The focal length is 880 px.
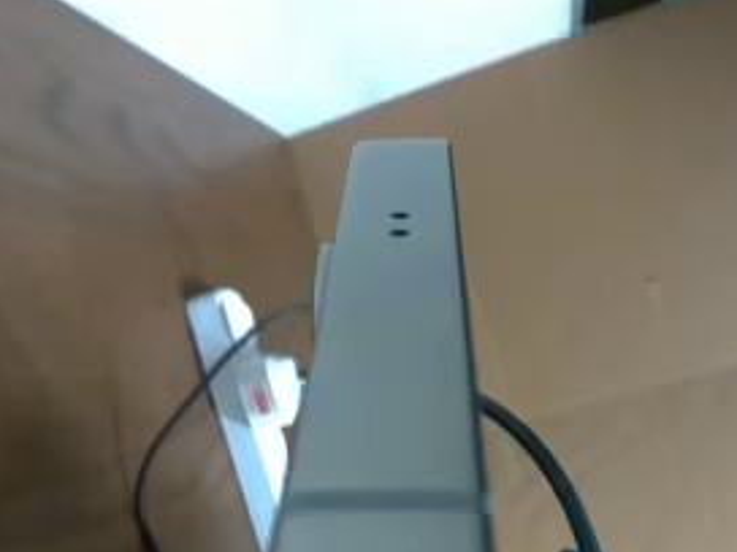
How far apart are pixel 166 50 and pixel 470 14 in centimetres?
25.9

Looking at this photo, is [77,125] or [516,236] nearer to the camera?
[77,125]

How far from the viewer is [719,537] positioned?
0.938 m

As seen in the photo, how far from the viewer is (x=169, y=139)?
728mm

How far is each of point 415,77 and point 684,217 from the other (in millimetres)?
331

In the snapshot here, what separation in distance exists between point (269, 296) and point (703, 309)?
475 millimetres

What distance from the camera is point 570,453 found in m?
0.981

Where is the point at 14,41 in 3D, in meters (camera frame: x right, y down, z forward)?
(-0.206, -0.136, 0.542)

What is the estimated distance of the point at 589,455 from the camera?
3.200 feet

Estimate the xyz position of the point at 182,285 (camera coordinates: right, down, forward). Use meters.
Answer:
(-0.136, 0.008, 0.663)

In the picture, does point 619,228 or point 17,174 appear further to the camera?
point 619,228

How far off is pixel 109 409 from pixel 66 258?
90 mm

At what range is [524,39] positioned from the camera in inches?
37.43

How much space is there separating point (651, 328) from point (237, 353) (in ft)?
1.707

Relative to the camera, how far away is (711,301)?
0.949 m

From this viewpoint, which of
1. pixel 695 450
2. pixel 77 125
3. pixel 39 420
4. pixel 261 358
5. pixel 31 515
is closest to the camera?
pixel 31 515

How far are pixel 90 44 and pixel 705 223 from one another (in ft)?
2.133

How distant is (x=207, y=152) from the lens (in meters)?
0.805

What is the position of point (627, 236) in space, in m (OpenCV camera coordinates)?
(0.289, -0.043, 0.972)

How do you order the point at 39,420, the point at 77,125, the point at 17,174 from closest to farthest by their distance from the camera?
the point at 39,420 → the point at 17,174 → the point at 77,125

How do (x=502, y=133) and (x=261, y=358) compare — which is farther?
(x=502, y=133)

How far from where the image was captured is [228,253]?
30.53 inches

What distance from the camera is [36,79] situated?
55.2cm
